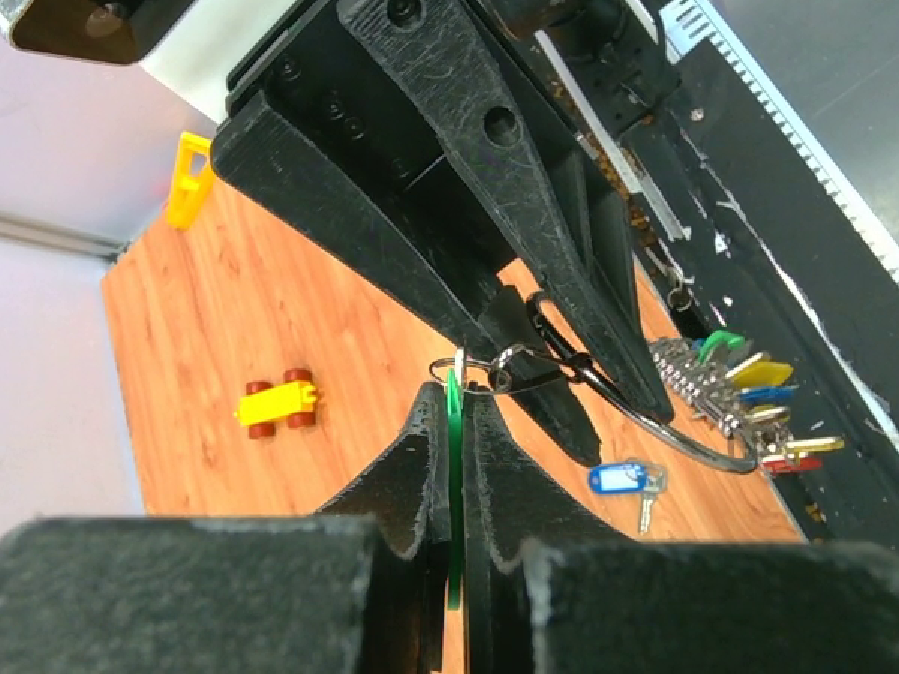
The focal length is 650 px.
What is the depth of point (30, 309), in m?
0.88
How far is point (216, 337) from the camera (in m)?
0.81
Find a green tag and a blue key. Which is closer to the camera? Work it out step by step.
Green tag: at (454, 448), depth: about 10.6 cm
Blue key: at (618, 478), depth: about 50.0 cm
Comparison: 10.6 < 50.0
Closer to the camera: green tag
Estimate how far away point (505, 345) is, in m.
0.16
